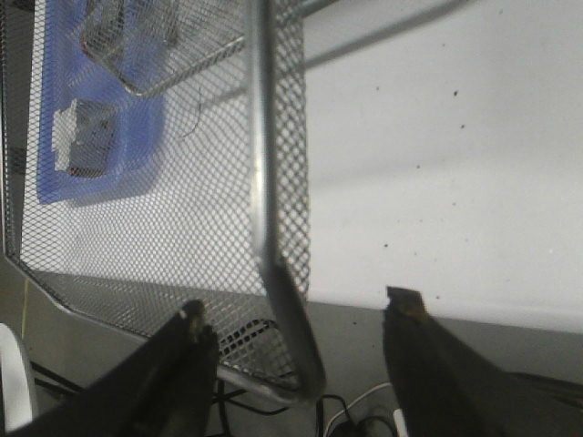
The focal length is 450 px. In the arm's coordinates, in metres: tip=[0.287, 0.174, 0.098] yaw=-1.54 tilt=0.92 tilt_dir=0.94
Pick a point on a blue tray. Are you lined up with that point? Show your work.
Blue tray: at (138, 136)
Where the gripper would land if it went straight down: (472, 307)
Gap right in the image ≈ -0.274 m
Gap up in the image ≈ 0.135 m
Image right, in the arm's axes = (cos(yaw), sin(yaw)) = (cos(-1.54), sin(-1.54)) = (0.031, -1.000)
Image up, in the arm's axes = (-sin(yaw), cos(yaw)) = (1.000, 0.031)
Move = gap right * image right + gap up * image up = -0.274 * (0.031, -1.000) + 0.135 * (1.000, 0.031) = (0.127, 0.278) m
Goal = tip + move = (0.287, 0.174) + (0.127, 0.278) = (0.414, 0.452) m
Length of the move = sqrt(0.127^2 + 0.278^2) = 0.306 m
Lined up (within 0.02 m)? 0.306 >= 0.02, so no
